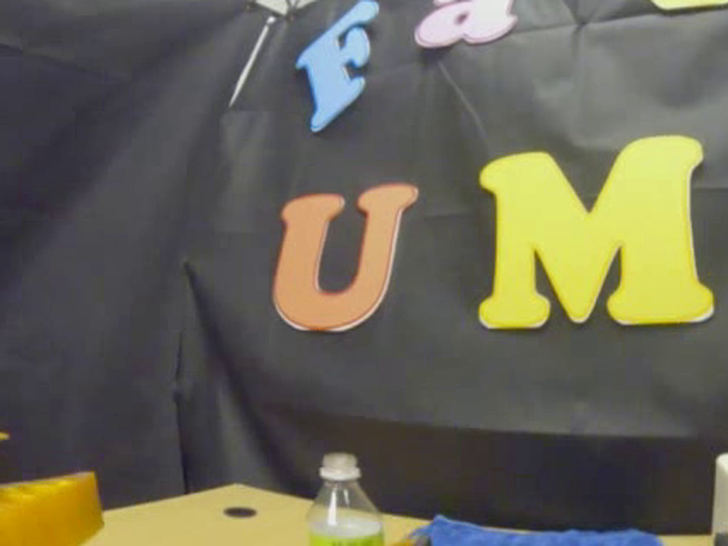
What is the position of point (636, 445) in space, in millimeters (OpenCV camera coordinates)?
(354, 270, 635)

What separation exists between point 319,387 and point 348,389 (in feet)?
0.229

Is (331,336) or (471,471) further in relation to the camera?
(331,336)

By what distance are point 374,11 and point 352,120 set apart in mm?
399

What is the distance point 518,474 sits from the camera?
736 mm

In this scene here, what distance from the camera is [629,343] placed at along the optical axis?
0.681 metres

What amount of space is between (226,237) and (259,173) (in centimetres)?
18.4

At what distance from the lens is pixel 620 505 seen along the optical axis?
63.9 centimetres

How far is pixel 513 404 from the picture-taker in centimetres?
76.1

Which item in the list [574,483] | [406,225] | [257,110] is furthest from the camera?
[257,110]

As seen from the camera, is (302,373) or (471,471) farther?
(302,373)

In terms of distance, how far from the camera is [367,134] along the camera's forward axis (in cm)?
113.4

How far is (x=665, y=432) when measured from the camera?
2.009ft

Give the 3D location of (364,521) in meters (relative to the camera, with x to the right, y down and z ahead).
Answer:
(-0.014, 0.203, 0.369)

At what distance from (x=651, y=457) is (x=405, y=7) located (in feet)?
4.090

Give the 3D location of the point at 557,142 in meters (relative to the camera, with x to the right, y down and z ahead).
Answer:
(0.306, -0.249, 0.839)

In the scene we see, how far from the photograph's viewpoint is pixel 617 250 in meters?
0.727

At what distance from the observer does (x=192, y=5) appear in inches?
56.77

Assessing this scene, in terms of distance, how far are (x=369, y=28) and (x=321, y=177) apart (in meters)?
0.479

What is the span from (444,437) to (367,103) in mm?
803

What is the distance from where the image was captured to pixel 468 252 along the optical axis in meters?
0.888

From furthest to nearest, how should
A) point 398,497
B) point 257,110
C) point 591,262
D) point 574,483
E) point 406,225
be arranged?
1. point 257,110
2. point 406,225
3. point 398,497
4. point 591,262
5. point 574,483

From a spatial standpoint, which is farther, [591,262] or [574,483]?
[591,262]
